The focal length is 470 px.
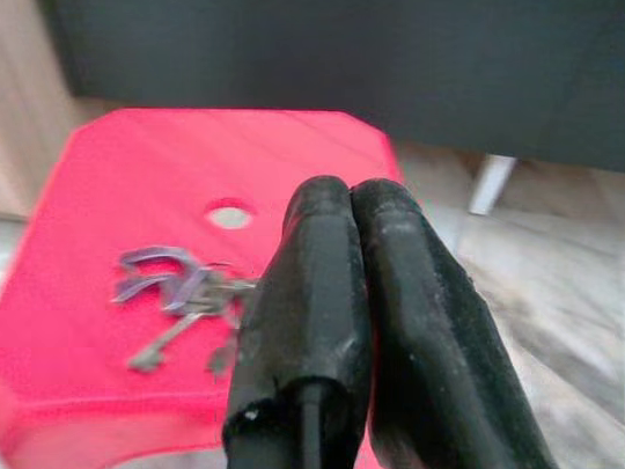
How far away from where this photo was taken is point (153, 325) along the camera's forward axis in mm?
274

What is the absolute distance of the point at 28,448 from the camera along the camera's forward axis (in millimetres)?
257

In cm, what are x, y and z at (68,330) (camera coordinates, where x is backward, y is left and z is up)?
(-27.0, 13.8, -5.4)

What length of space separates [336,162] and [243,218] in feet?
0.310

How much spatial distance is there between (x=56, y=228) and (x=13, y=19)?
0.499 m

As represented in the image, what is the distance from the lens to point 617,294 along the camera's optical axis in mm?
878

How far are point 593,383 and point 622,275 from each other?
10.79 inches

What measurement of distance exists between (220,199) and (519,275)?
0.729 metres

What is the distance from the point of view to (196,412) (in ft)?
0.811

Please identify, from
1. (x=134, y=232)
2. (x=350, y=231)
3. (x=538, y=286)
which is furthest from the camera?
(x=538, y=286)

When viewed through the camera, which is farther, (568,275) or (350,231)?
(568,275)

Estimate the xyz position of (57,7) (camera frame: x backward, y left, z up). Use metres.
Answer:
(-0.672, 0.375, 0.333)

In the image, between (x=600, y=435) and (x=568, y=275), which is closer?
(x=600, y=435)

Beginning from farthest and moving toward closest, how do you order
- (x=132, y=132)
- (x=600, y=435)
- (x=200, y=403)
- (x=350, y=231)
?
1. (x=600, y=435)
2. (x=132, y=132)
3. (x=200, y=403)
4. (x=350, y=231)

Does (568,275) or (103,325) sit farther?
(568,275)

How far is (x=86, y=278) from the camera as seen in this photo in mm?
293

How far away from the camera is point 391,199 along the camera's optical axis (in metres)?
0.079

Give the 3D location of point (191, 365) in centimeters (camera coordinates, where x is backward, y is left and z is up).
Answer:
(-26.0, 6.6, -7.1)

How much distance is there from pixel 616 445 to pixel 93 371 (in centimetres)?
76.0

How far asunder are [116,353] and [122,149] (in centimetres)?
17.7

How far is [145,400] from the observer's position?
24.6 cm

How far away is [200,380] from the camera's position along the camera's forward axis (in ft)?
0.837

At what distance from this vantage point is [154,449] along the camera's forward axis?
0.872ft
